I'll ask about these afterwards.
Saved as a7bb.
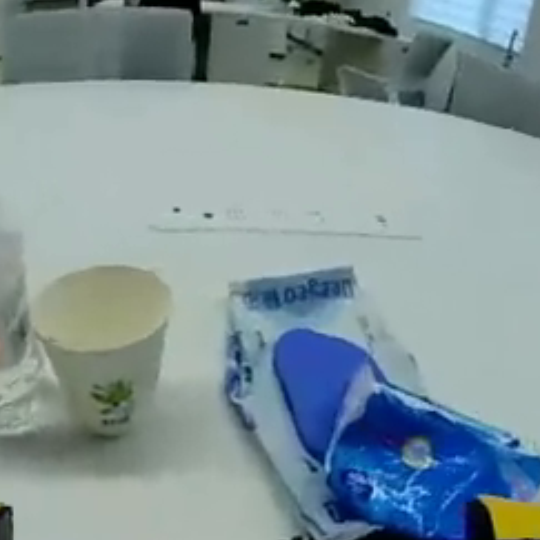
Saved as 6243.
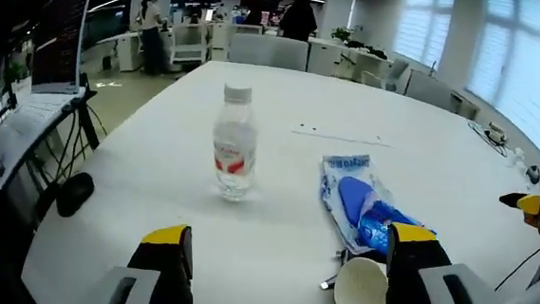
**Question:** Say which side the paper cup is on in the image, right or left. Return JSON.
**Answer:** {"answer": "right"}

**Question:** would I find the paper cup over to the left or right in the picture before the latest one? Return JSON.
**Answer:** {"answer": "left"}

